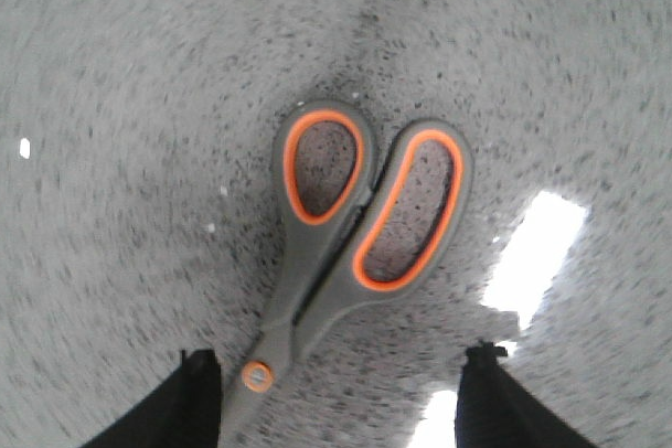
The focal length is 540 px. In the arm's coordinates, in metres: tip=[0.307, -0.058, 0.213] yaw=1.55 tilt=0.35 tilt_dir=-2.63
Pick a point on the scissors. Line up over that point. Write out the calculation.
Scissors: at (324, 280)
Where the gripper would land: (380, 307)
Error right in the image ≈ -0.021 m
Error up in the image ≈ 0.011 m
Image right, in the arm's axes = (cos(yaw), sin(yaw)) = (cos(1.55), sin(1.55)) = (0.021, 1.000)
Image up, in the arm's axes = (-sin(yaw), cos(yaw)) = (-1.000, 0.021)
Move = error right × image right + error up × image up = -0.021 × (0.021, 1.000) + 0.011 × (-1.000, 0.021) = (-0.011, -0.021) m
New position = tip + move = (0.307, -0.058) + (-0.011, -0.021) = (0.296, -0.079) m
Distance to move = √((-0.011)² + (-0.021)²) = 0.024 m
Lined up before the move (within 0.02 m)? 0.024 ≥ 0.02, so no
